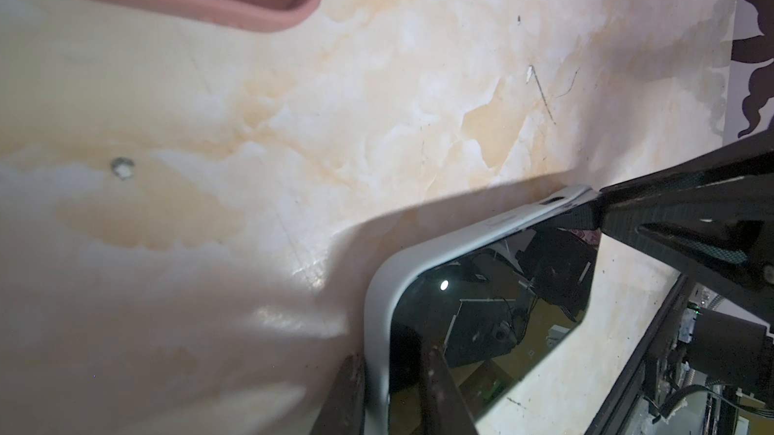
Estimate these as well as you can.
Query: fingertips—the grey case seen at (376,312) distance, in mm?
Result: 20 millimetres
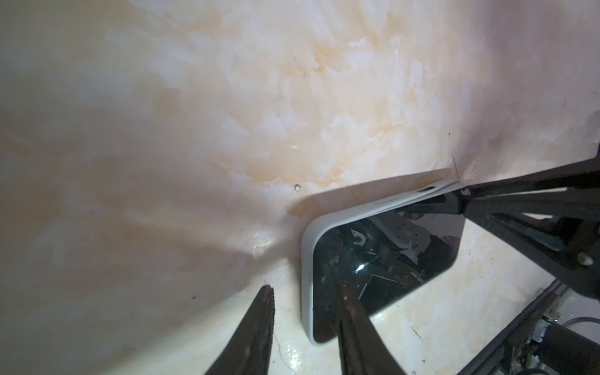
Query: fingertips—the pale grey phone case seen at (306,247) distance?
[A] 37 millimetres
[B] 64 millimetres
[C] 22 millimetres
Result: [C]
